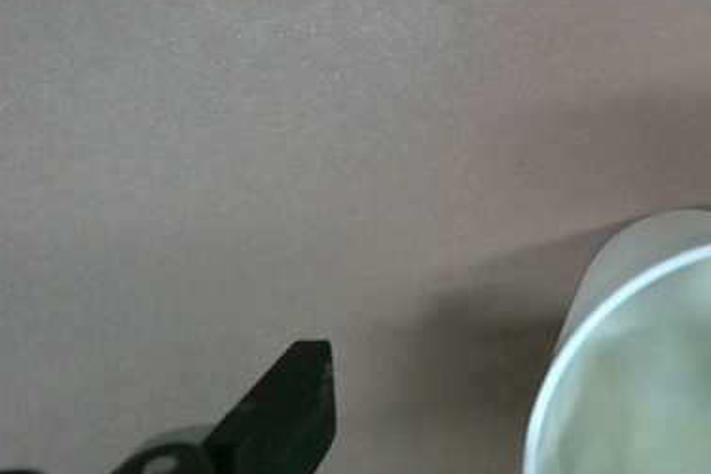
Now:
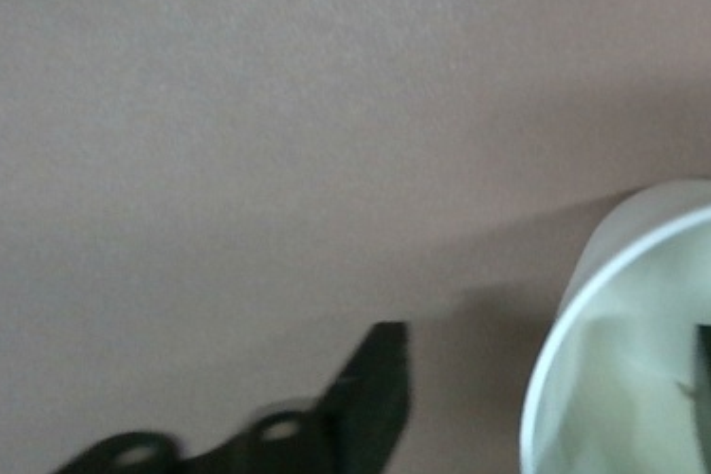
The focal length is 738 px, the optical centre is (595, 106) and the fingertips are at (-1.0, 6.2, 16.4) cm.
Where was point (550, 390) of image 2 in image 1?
[552, 411]
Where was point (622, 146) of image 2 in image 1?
[621, 177]
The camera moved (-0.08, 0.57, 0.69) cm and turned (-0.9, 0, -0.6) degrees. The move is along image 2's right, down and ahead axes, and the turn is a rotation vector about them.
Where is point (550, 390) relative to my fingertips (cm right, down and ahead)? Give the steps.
In image 1: (552, 411)
Lens distortion: small, but the point shifts too little to triangulate reliably
Depth ≈ 12.5 cm
Right of the camera = (x − centre x) × depth / focal length = (550 − 595) × 12.5 / 738 = -0.8 cm
Down from the camera = (y − centre y) × depth / focal length = (390 − 106) × 12.5 / 738 = 4.8 cm
From the fingertips = (right, down, depth) − fingertips = (-0.8, 4.8, 12.5) − (-1.0, 6.2, 16.4) = (0.2, -1.4, -3.9) cm
Between the fingers? maybe
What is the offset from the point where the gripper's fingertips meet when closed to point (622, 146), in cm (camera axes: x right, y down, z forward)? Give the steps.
In image 1: (621, 177)
Lens distortion: small
With the camera's turn undone = (621, 177) rotated by (0.9, 0, 0.6) degrees = (620, 166)
Shift in y = 166 − 146 = 20 px
Pixels from centre = 166 − 106 = 60 px
Depth = (focal length × move down − pixels from centre × move ahead) / shift = (738 × 0.57 − 60 × 0.69) / 20 = (420.66 − 41.4) / 20 = 379.26 / 20 = 19.0 cm
Right of the camera = (x − centre x) × depth / focal length = (622 − 595) × 19.0 / 738 = 0.7 cm
Down from the camera = (y − centre y) × depth / focal length = (146 − 106) × 19.0 / 738 = 1.0 cm
From the fingertips = (right, down, depth) − fingertips = (0.7, 1.0, 19.0) − (-1.0, 6.2, 16.4) = (1.7, -5.2, 2.6) cm
Between the fingers? no
